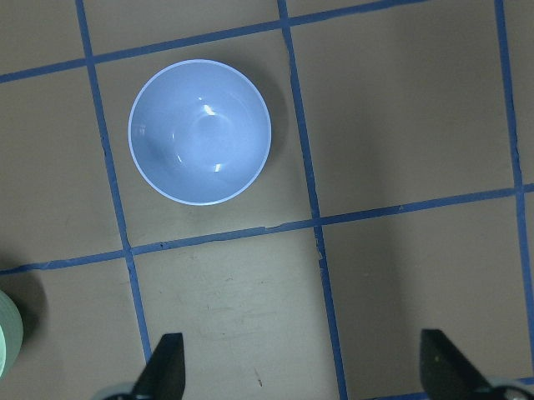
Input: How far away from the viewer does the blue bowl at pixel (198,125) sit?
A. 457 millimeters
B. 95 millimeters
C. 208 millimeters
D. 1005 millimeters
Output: A
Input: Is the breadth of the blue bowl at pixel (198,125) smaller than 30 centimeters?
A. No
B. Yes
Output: B
